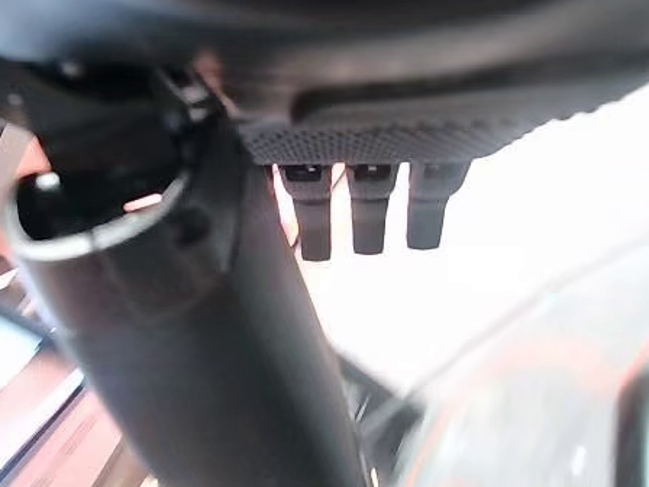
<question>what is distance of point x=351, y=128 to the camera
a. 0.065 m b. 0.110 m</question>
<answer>a</answer>
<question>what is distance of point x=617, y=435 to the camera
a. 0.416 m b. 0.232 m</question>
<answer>b</answer>
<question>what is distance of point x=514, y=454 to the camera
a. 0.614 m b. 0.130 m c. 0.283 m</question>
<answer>c</answer>
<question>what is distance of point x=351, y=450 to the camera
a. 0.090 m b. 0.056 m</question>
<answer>a</answer>
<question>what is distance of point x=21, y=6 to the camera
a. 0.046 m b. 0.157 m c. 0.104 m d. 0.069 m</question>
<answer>a</answer>
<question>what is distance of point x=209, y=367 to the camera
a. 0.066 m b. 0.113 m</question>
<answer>a</answer>
